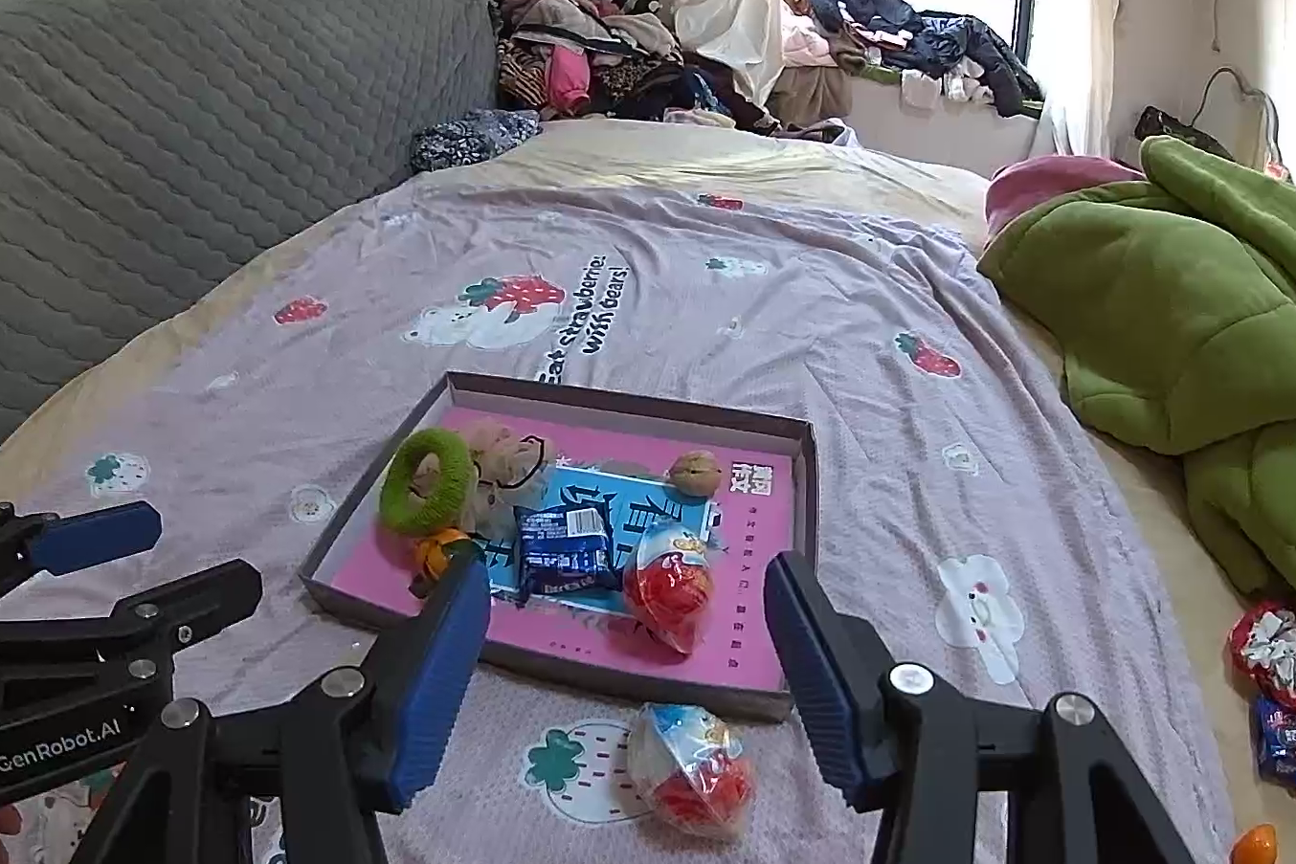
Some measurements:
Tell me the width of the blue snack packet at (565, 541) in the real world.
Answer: Best guess: 56 mm.
